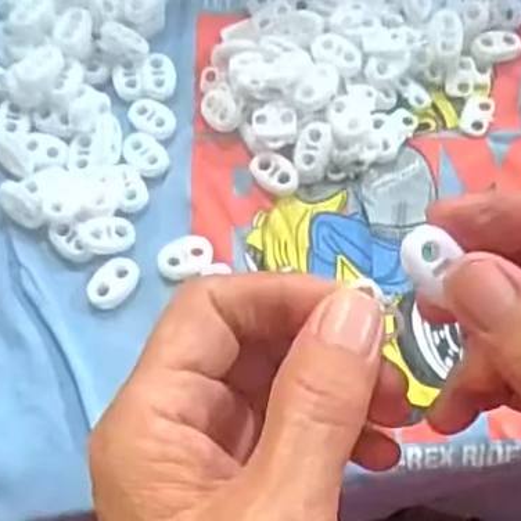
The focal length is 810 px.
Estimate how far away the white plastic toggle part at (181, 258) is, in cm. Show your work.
Edge pixels: (156, 258), (212, 258)
Actual size ≈ 2.3 cm
Size in the image = 212 - 156 = 56 px
Distance = focal length * actual size / size in the image = 810 * 2.3 / 56 = 33.3 cm
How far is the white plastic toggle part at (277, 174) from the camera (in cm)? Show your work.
Edge pixels: (251, 173), (298, 173)
Actual size ≈ 2.0 cm
Size in the image = 298 - 251 = 47 px
Distance = focal length * actual size / size in the image = 810 * 2.0 / 47 = 34.5 cm
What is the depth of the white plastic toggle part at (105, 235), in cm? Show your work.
Edge pixels: (77, 238), (135, 232)
Actual size ≈ 2.4 cm
Size in the image = sqrt((135 - 77)^2 + (238 - 232)^2) = 58 px
Distance = focal length * actual size / size in the image = 810 * 2.4 / 58 = 33.5 cm
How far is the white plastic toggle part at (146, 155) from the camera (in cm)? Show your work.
Edge pixels: (126, 137), (165, 171)
Actual size ≈ 2.2 cm
Size in the image = sqrt((165 - 126)^2 + (171 - 137)^2) = 52 px
Distance = focal length * actual size / size in the image = 810 * 2.2 / 52 = 34.3 cm
